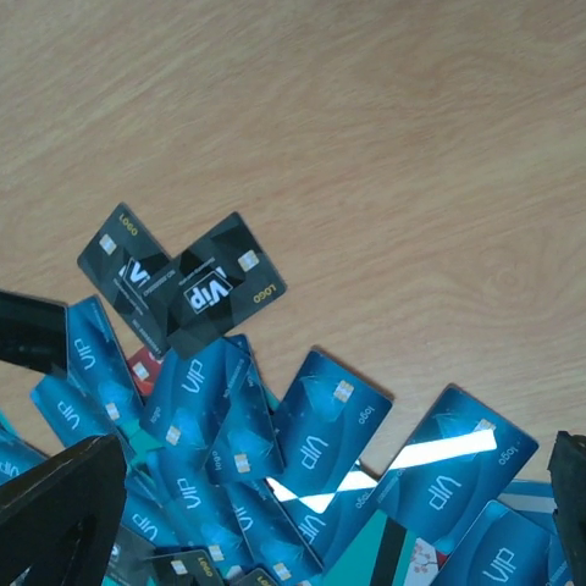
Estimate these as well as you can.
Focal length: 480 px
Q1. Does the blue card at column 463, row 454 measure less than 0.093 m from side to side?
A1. yes

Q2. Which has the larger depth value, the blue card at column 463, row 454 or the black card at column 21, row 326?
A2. the black card

